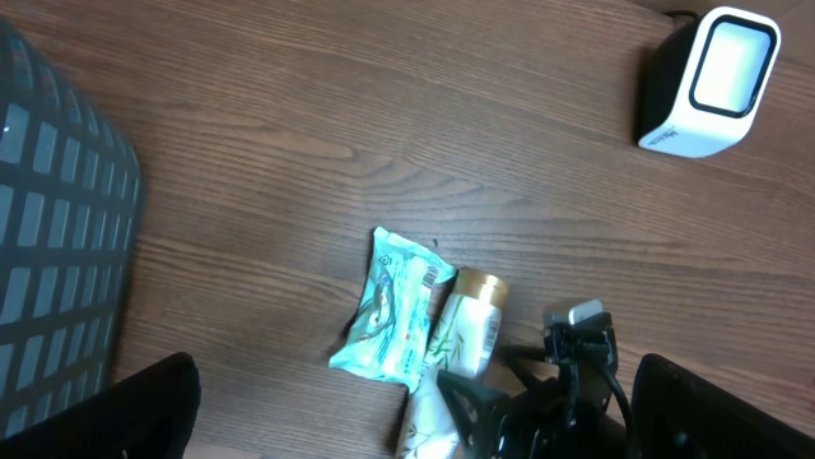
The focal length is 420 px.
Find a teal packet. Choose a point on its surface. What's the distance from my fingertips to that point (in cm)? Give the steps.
Where the fingertips would meet: pixel (406, 377), depth ≈ 9.5 cm
Teal packet: pixel (380, 356), depth ≈ 34.8 cm
Ahead = object depth − fingertip depth = 34.8 − 9.5 = 25.3 cm
Right of the fingertips ≈ -2.5 cm
Down from the fingertips ≈ 7.2 cm
Distance = √(ahead² + right² + down²) = √(25.3² + (-2.5)² + 7.2²) = 26.4 cm
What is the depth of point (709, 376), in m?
0.441
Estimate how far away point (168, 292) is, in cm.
35.3
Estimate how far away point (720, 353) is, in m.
0.445
